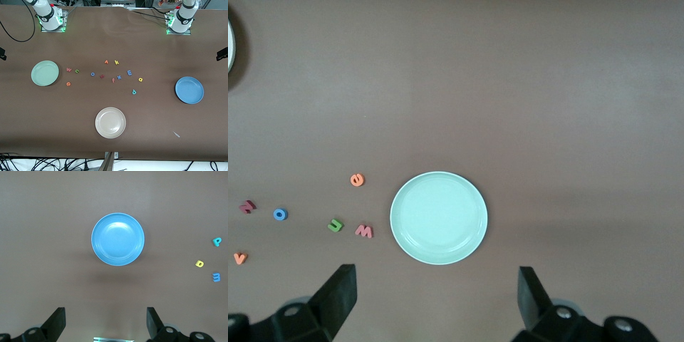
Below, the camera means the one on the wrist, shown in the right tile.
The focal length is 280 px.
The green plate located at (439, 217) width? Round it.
I'd say 20 centimetres.
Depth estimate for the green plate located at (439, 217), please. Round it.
Close to 58 centimetres.
